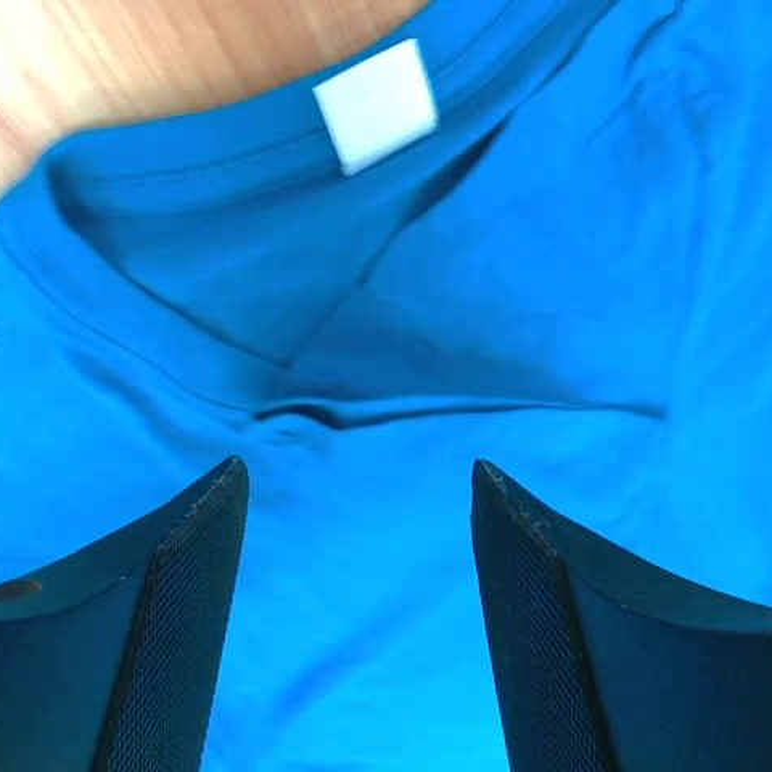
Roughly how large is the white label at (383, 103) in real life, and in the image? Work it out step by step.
Actual size ≈ 2.6 cm
Opposite edges: (329, 131), (428, 81)
Apparent size = √((428 − 329)² + (131 − 81)²) = 111 px
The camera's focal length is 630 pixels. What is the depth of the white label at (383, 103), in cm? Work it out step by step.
Distance = focal length × actual size / apparent size = 630 × 2.6 / 111 = 14.8 cm
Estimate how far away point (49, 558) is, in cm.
19.2
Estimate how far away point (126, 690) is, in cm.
7.3
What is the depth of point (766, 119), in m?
0.186
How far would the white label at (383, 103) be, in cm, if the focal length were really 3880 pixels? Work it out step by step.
Distance = focal length × actual size / apparent size = 3880 × 2.6 / 111 = 90.9 cm
